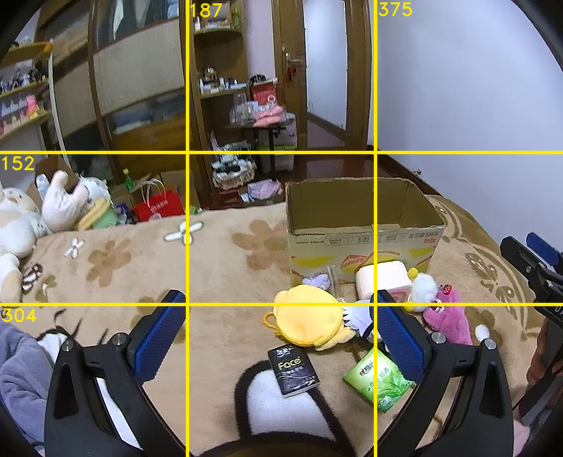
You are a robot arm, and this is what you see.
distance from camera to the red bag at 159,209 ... 916 millimeters
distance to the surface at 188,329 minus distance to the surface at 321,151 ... -1770 millimeters
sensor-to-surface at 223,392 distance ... 207 millimeters
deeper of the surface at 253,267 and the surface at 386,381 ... The surface at 253,267
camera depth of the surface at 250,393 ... 207 millimeters
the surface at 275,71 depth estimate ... 1477 millimeters
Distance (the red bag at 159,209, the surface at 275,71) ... 1460 millimeters
